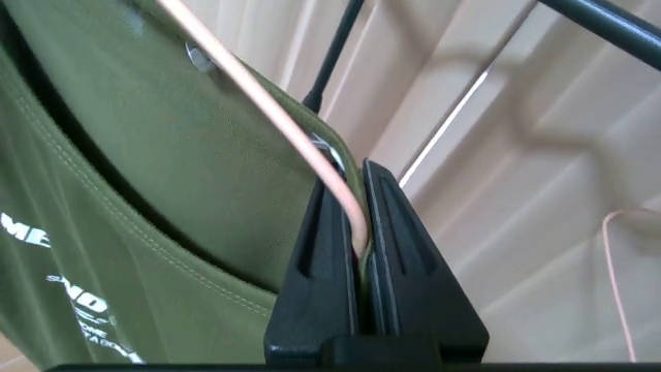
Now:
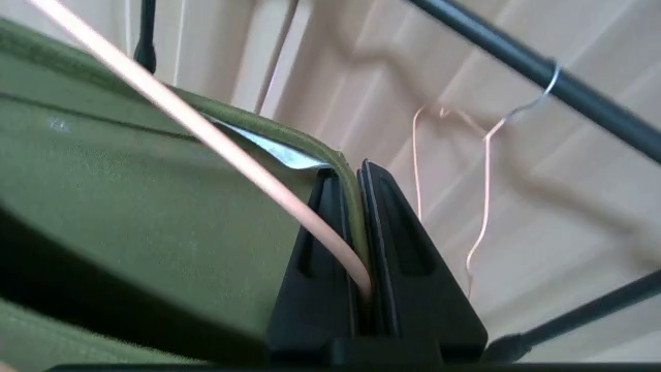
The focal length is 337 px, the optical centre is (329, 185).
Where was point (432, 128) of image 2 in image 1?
[627, 235]
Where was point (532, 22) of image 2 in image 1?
out of view
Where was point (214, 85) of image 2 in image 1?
[365, 140]
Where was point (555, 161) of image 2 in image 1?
out of view
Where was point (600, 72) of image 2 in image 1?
out of view
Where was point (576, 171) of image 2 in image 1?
out of view
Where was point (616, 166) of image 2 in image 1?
out of view
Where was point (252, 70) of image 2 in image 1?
[409, 133]
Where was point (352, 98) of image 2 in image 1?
[522, 181]
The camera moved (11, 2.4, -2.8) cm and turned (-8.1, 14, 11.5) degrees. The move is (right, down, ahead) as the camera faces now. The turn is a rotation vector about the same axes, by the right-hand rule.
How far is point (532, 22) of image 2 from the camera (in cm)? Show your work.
Match in image 1: out of view, so can't triangulate
Depth by eye ≈ 44.0 cm
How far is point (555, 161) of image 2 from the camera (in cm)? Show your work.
Match in image 1: out of view, so can't triangulate
Depth by eye ≈ 52.7 cm
